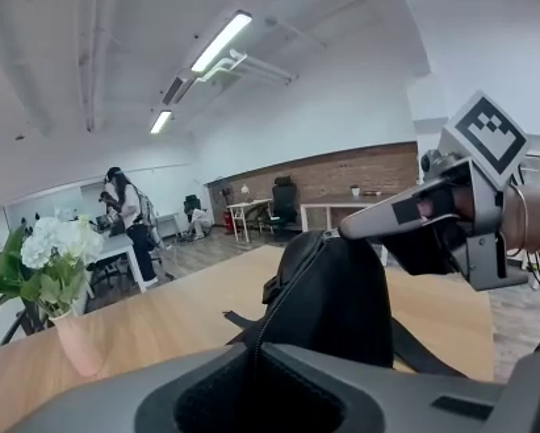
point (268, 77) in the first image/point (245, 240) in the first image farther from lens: point (245, 240) in the first image
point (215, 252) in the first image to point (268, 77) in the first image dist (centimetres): 300
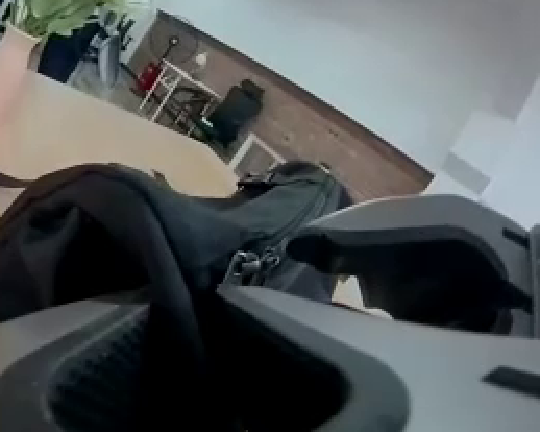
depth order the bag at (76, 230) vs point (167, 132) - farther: point (167, 132)
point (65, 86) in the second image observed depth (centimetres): 54
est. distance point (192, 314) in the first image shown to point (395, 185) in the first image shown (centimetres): 282
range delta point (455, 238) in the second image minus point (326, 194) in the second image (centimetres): -24
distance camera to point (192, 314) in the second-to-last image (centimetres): 40
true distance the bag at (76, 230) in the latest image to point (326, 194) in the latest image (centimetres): 30
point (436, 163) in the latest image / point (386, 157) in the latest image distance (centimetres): 45
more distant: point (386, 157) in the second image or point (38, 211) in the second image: point (386, 157) in the second image
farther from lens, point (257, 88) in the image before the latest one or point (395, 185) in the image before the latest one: point (257, 88) in the image before the latest one
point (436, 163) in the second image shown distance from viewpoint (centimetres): 274
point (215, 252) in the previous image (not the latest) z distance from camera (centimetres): 337
